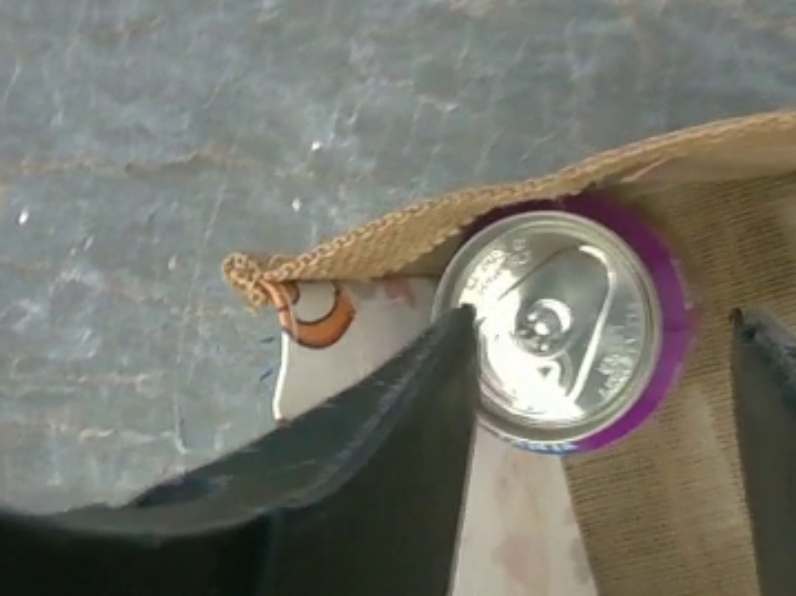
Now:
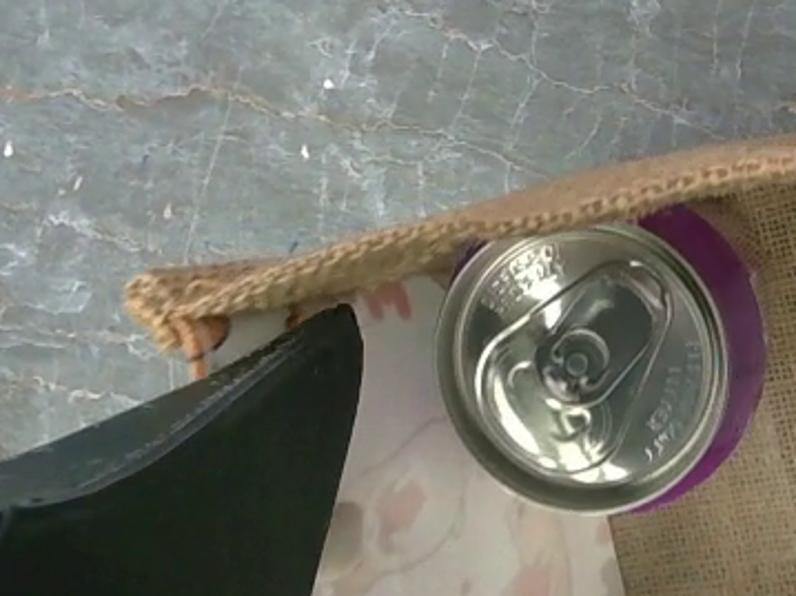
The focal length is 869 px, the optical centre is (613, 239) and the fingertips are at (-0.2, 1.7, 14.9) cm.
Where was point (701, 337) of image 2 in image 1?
[638, 301]
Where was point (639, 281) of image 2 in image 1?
[590, 261]
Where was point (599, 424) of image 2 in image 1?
[563, 371]
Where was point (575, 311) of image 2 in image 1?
[543, 285]
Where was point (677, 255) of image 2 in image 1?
[619, 240]
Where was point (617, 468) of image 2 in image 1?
[578, 409]
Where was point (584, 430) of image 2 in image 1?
[552, 378]
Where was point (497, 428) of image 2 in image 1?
[489, 383]
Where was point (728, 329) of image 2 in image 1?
[658, 297]
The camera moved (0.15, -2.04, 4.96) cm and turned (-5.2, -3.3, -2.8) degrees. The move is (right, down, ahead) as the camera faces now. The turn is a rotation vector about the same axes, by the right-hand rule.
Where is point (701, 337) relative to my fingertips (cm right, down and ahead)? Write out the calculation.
In image 1: (638, 301)
Lens distortion: small
Corrected for the turn = (638, 301) rotated by (5.2, 3.3, 2.8) degrees = (687, 224)
Parallax in y = 224 - 337 = -113 px
Pixels from centre = 224 - 239 = -15 px
Depth = (focal length * move down - pixels from centre * move ahead) / parallax = (869 * (-2.04) - (-15) * 4.96) / (-113) = (-1772.76 - (-74.4)) / (-113) = -1698.36 / (-113) = 15.0 cm
Right of the camera = (x - centre x) * depth / focal length = (701 - 613) * 15.0 / 869 = 1.5 cm
Down from the camera = (y - centre y) * depth / focal length = (337 - 239) * 15.0 / 869 = 1.7 cm
From the fingertips = (right, down, depth) - fingertips = (1.5, 1.7, 15.0) - (-0.2, 1.7, 14.9) = (1.7, 0.0, 0.1) cm
Between the fingers? yes
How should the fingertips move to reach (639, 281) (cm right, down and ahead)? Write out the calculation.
In image 1: (590, 261)
Lens distortion: small
Corrected for the turn = (590, 261) rotated by (5.2, 3.3, 2.8) degrees = (641, 182)
Parallax in y = 182 - 281 = -99 px
Pixels from centre = 182 - 239 = -57 px
Depth = (focal length * move down - pixels from centre * move ahead) / parallax = (869 * (-2.04) - (-57) * 4.96) / (-99) = (-1772.76 - (-282.72)) / (-99) = -1490.04 / (-99) = 15.1 cm
Right of the camera = (x - centre x) * depth / focal length = (639 - 613) * 15.1 / 869 = 0.5 cm
Down from the camera = (y - centre y) * depth / focal length = (281 - 239) * 15.1 / 869 = 0.7 cm
From the fingertips = (right, down, depth) - fingertips = (0.5, 0.7, 15.1) - (-0.2, 1.7, 14.9) = (0.7, -1.0, 0.2) cm
Between the fingers? maybe
